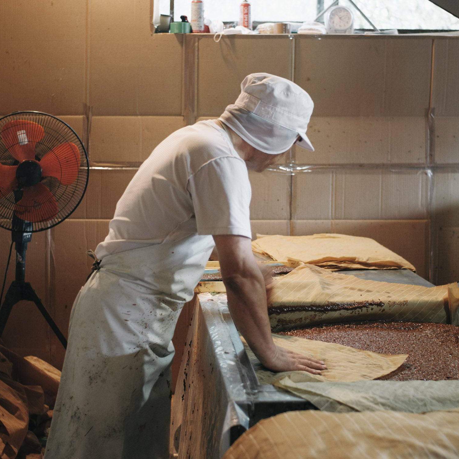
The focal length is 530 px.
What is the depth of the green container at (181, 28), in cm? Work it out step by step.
Opposite edges: (169, 27), (191, 27)
Real size ≈ 12.3 cm
Size in the image = 191 − 169 = 22 px
Distance = focal length × real size ÷ size in the image = 530 × 12.3 ÷ 22 = 296.3 cm
